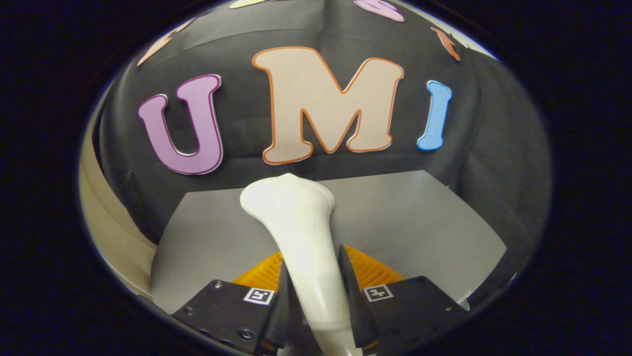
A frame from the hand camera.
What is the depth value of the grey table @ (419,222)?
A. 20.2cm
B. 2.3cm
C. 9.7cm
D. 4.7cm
A.
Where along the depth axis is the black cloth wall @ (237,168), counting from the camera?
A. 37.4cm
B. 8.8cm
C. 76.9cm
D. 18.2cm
A.
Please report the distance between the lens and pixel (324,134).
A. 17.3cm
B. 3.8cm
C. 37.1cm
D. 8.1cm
C.
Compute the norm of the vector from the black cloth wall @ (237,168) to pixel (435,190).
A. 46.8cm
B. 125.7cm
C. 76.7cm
A.
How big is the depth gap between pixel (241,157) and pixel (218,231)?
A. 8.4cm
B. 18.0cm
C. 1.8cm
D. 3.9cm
B.
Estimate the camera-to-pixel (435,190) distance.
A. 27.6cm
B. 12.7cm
A.
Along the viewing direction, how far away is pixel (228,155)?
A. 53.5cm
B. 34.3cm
B.
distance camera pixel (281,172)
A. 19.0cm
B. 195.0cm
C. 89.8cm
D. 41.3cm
D.
